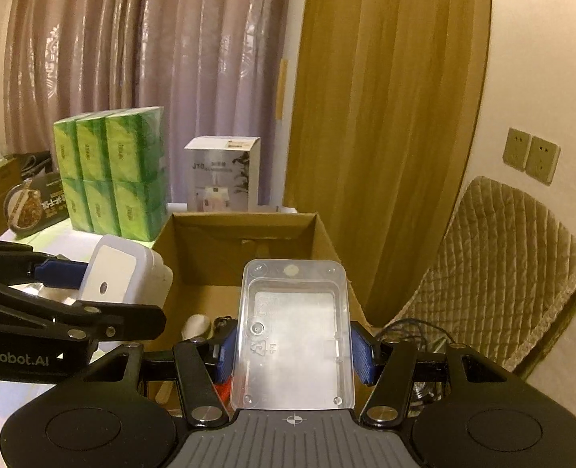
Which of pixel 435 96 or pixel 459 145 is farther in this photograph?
pixel 459 145

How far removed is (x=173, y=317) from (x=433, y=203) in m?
0.74

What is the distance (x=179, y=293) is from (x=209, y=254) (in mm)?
78

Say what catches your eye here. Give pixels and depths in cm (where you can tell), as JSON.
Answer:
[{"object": "clear plastic case", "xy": [293, 339]}, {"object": "open cardboard box", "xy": [199, 235], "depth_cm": 42.5}]

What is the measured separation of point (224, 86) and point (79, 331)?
1.49 metres

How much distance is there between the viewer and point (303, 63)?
605 millimetres

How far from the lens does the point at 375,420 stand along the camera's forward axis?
52 mm

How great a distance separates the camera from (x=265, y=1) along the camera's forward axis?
1.13 m

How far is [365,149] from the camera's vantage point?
0.71 m

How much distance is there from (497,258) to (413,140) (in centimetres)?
36.1

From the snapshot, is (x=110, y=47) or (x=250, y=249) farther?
(x=110, y=47)

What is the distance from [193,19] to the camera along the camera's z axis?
1163 millimetres

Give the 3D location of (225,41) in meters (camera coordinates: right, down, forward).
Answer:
(-0.310, -0.955, 1.234)

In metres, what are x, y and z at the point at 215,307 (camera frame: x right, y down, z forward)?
(-0.109, 0.108, 0.431)

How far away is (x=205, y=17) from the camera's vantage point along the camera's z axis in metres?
1.16

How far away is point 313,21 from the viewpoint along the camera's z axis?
0.56 meters

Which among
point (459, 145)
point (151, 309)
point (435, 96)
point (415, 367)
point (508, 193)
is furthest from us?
point (459, 145)

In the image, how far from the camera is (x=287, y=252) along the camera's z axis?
0.46m
